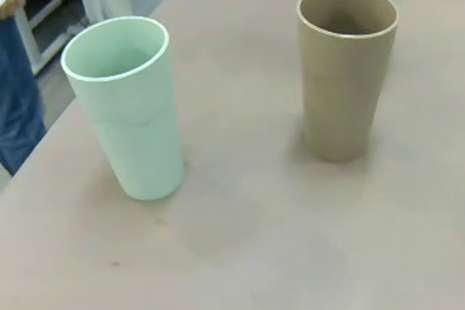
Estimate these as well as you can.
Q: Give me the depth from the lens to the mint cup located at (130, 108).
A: approximately 15.0 in
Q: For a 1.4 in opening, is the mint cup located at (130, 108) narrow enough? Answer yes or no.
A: no
